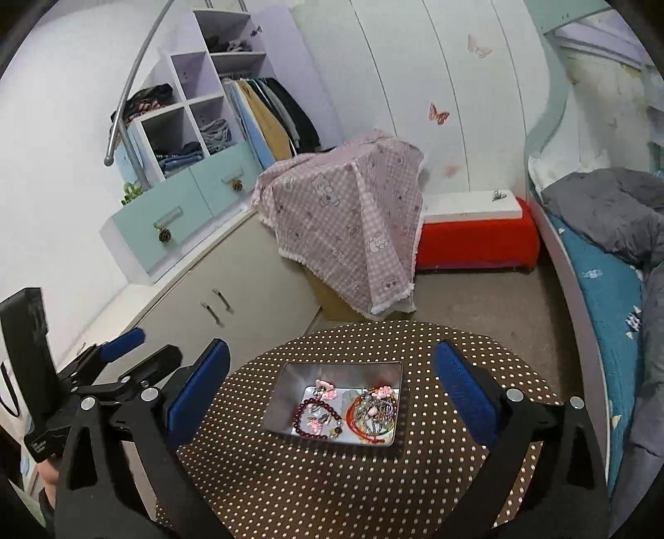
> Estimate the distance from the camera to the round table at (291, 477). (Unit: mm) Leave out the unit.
223
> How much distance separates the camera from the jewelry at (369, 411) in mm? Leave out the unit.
263
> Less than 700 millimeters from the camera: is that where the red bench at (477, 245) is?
nope
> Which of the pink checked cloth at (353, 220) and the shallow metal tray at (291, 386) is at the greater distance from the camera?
pink checked cloth
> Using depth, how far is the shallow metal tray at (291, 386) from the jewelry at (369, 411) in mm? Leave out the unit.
101
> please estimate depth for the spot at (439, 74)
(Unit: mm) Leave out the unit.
981
